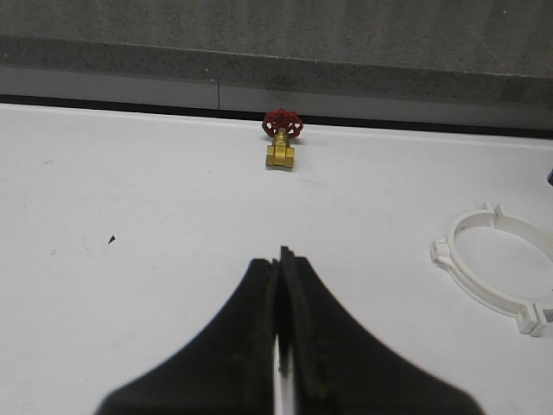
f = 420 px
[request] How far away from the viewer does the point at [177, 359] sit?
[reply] 7.0 cm
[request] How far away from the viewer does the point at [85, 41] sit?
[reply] 51.6 cm
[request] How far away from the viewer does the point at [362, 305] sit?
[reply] 37.9 cm
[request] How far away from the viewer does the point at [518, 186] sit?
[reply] 52.2 cm
